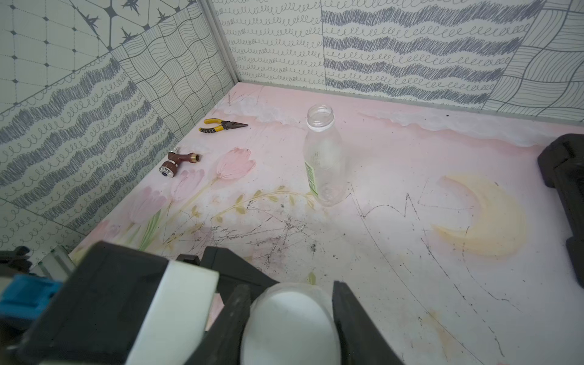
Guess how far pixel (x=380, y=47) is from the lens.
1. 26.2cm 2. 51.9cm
2
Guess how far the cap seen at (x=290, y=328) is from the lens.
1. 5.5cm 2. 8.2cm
2
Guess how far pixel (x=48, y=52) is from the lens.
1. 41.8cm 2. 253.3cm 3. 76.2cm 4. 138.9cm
1
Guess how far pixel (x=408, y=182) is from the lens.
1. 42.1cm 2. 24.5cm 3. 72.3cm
1
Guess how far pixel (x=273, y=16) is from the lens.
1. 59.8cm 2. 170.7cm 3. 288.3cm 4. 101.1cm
1
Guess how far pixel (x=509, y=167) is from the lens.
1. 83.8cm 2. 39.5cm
2
